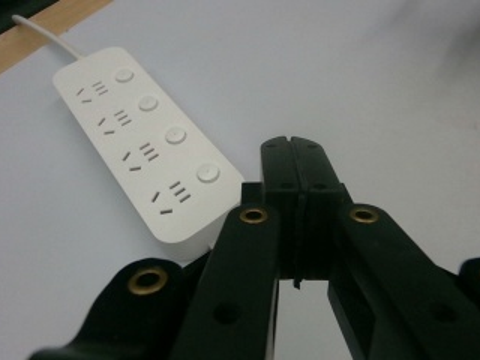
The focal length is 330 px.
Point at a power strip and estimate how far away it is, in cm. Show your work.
Location: (143, 138)
Edge pixels: (112, 174), (191, 121)
Size in pixels = √((191 − 112)² + (174 − 121)²) = 95 px
Physical size ≈ 6.7 cm
Distance = focal length × physical size / size in pixels = 330 × 6.7 / 95 = 23.3 cm
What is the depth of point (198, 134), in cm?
24.0
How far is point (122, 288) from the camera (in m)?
0.060
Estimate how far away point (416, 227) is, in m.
0.229
